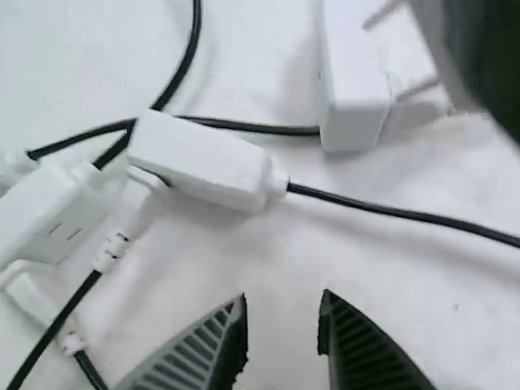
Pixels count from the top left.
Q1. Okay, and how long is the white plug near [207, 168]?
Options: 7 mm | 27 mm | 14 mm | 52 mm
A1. 52 mm

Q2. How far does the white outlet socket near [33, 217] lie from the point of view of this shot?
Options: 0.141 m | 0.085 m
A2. 0.141 m

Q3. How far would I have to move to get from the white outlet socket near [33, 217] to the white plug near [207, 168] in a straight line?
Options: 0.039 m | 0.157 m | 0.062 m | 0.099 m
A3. 0.062 m

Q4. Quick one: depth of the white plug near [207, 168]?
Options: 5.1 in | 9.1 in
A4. 5.1 in

